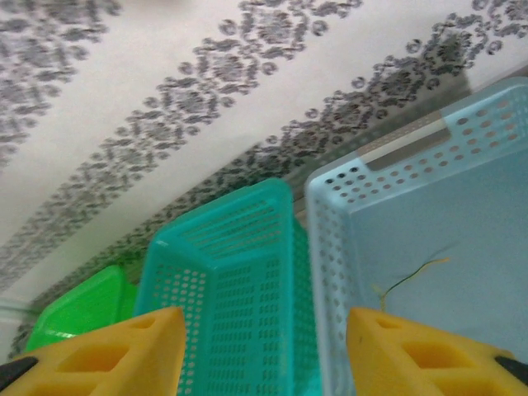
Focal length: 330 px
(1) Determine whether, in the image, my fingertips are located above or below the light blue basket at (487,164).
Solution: Below.
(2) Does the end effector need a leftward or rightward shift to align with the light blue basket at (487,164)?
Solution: Right.
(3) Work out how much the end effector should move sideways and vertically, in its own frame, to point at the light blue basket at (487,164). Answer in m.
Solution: 0.217 m to the right, then 0.031 m down.
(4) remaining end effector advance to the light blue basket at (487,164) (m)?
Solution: 0.227 m.
